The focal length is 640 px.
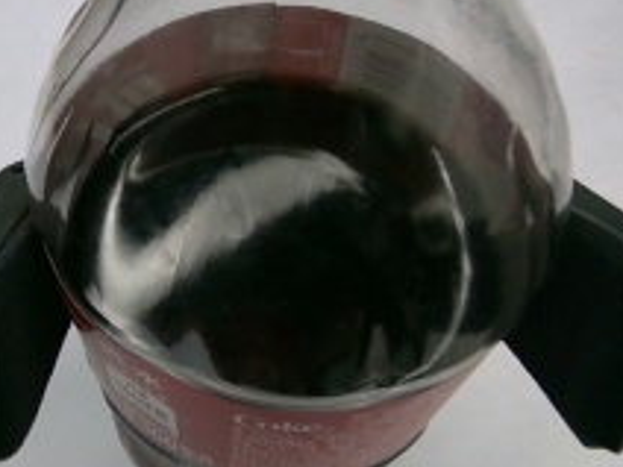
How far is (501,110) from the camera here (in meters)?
0.07

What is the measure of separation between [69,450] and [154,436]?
12.0 cm

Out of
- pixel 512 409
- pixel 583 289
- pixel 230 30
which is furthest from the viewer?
pixel 512 409

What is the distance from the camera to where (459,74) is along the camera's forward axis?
0.07 metres

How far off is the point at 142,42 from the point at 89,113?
1.1cm

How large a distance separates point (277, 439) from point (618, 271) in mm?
47

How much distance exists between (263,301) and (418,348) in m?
0.02

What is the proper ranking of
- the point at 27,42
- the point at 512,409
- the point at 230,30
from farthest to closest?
the point at 27,42, the point at 512,409, the point at 230,30

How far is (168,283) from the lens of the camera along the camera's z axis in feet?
0.23

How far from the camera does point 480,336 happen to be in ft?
0.26

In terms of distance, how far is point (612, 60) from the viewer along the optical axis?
31.6 cm

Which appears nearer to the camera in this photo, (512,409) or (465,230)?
(465,230)

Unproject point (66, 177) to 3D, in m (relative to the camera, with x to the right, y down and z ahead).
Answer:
(-0.029, -0.007, 0.073)

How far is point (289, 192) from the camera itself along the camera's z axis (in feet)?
0.23

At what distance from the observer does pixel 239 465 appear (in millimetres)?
87

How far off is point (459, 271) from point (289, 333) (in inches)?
0.81

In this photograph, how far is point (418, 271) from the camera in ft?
0.24

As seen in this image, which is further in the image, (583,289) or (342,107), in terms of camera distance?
(583,289)

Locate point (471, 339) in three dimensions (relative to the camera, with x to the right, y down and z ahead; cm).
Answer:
(1.8, 1.2, 7.8)

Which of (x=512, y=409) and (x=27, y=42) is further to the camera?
(x=27, y=42)

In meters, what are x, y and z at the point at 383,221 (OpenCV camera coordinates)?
(0.008, -0.001, 0.071)

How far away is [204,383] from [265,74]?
0.113ft

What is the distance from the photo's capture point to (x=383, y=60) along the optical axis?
66 millimetres
